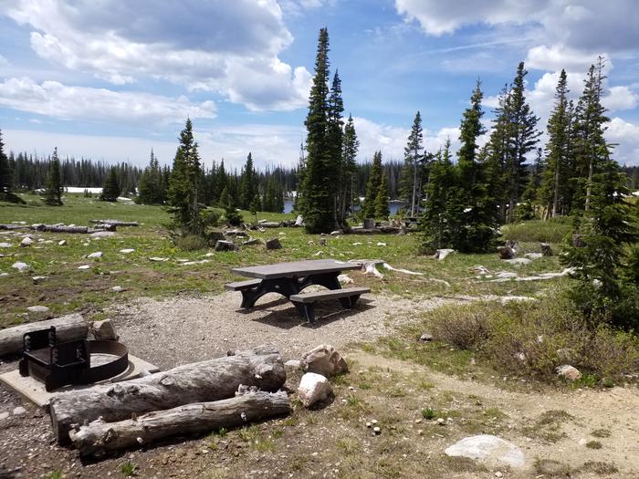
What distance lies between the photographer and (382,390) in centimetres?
639

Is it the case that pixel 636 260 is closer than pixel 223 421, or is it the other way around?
pixel 223 421

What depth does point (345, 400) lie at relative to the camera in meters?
6.04

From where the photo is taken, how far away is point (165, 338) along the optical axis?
28.2 ft

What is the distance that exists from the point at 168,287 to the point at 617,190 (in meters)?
10.7

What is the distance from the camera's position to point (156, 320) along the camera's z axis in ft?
31.7

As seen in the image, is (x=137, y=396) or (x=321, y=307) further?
(x=321, y=307)

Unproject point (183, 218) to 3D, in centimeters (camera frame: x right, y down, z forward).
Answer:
(-654, -101, 2153)

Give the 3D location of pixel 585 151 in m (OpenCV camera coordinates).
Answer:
(23.95, -7.89, 40.16)

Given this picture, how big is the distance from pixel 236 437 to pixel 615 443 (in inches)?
164

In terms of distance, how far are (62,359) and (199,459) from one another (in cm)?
270

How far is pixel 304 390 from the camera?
5.89 meters

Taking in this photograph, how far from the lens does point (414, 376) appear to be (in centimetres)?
691

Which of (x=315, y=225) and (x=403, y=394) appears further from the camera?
(x=315, y=225)

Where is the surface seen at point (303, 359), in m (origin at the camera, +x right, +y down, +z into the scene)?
(-0.25, 1.88, 6.96)

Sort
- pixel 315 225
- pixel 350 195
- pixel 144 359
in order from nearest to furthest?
pixel 144 359 → pixel 315 225 → pixel 350 195

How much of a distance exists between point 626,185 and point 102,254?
16.9 metres

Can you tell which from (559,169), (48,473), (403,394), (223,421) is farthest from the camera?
(559,169)

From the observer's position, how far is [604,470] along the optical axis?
169 inches

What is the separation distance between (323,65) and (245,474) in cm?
3414

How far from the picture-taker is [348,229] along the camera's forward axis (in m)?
34.8

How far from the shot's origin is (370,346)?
8367 mm

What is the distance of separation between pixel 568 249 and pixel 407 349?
11.4 feet
